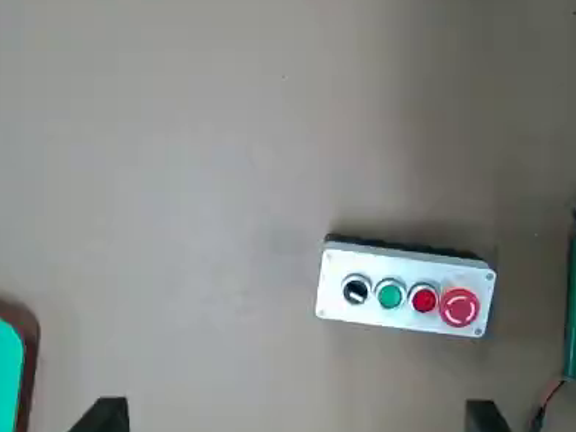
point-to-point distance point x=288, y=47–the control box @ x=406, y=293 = 272 mm.
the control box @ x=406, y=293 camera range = 545 mm.
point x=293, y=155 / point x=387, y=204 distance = 113 mm.
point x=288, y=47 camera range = 580 mm.
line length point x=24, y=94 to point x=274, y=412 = 437 mm.
